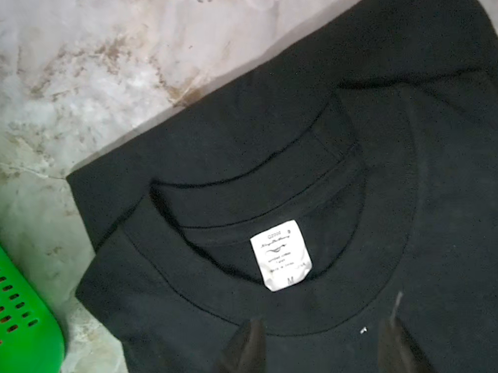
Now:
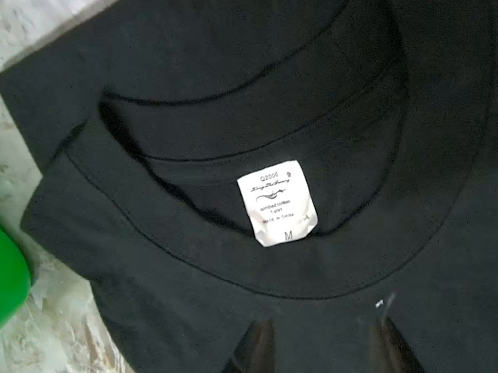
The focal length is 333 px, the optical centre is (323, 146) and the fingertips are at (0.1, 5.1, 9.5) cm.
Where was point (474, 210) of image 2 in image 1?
[421, 245]
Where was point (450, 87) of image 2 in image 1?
[391, 161]
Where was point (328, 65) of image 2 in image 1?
[311, 152]
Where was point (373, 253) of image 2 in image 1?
[355, 287]
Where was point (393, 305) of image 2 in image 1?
[374, 331]
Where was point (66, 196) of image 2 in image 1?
[116, 263]
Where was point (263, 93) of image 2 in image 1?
[268, 174]
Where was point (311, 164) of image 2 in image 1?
[304, 222]
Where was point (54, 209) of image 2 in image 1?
[105, 275]
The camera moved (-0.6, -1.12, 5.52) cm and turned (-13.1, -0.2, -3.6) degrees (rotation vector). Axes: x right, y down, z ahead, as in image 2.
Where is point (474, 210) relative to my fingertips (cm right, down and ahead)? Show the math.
In image 1: (421, 245)
Lens distortion: small
Corrected for the turn = (421, 245) rotated by (13.1, 0.2, 3.6) degrees = (414, 172)
Disparity in x = 414 - 474 = -60 px
Pixels from centre = 414 - 323 = 91 px
Depth = (focal length * move right - pixels from centre * move ahead) / disparity = (333 * (-0.6) - 91 * 5.52) / (-60) = (-199.8 - 502.32) / (-60) = -702.12 / (-60) = 11.7 cm
Right of the camera = (x - centre x) * depth / focal length = (474 - 323) * 11.7 / 333 = 5.3 cm
Down from the camera = (y - centre y) * depth / focal length = (210 - 146) * 11.7 / 333 = 2.2 cm
Offset = (right, down, depth) - fingertips = (5.3, 2.2, 11.7) - (0.1, 5.1, 9.5) = (5.2, -2.9, 2.2) cm
Between the fingers? no
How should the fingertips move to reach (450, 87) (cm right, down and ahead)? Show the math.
In image 1: (391, 161)
Lens distortion: small
Corrected for the turn = (391, 161) rotated by (13.1, 0.2, 3.6) degrees = (395, 89)
Disparity in x = 395 - 450 = -55 px
Pixels from centre = 395 - 323 = 72 px
Depth = (focal length * move right - pixels from centre * move ahead) / disparity = (333 * (-0.6) - 72 * 5.52) / (-55) = (-199.8 - 397.44) / (-55) = -597.24 / (-55) = 10.9 cm
Right of the camera = (x - centre x) * depth / focal length = (450 - 323) * 10.9 / 333 = 4.2 cm
Down from the camera = (y - centre y) * depth / focal length = (87 - 146) * 10.9 / 333 = -1.9 cm
Offset = (right, down, depth) - fingertips = (4.2, -1.9, 10.9) - (0.1, 5.1, 9.5) = (4.1, -7.0, 1.4) cm
Between the fingers? no
